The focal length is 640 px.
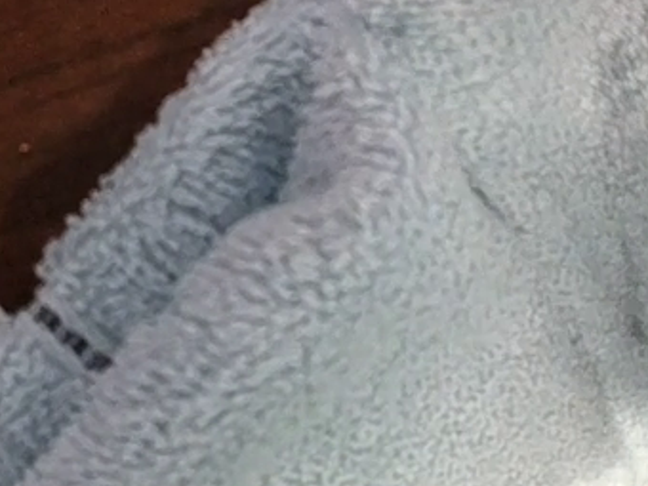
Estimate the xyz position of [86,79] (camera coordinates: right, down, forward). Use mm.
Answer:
(-28, -20, 71)

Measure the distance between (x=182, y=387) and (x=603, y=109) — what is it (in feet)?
0.208

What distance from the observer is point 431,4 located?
0.071 metres

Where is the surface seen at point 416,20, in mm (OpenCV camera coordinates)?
(11, -26, 73)

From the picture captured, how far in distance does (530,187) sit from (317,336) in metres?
0.043

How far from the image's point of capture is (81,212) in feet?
0.235

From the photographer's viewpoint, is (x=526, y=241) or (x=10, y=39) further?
(x=526, y=241)

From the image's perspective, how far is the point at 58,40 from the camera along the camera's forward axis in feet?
0.225

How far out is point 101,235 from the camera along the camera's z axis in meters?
0.068

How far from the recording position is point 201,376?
0.060 metres

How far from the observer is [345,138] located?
0.233 feet

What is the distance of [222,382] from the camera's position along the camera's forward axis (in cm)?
6.1

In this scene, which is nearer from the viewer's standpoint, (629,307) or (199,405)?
(199,405)

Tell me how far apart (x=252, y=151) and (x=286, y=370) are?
0.087 ft

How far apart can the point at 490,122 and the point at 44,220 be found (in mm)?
57

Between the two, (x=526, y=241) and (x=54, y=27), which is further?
(x=526, y=241)

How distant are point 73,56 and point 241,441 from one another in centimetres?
4.8

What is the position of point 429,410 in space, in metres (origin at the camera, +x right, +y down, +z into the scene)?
(0.016, 0.025, 0.092)

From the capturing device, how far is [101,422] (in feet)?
0.188

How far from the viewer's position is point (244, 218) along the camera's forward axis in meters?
0.074
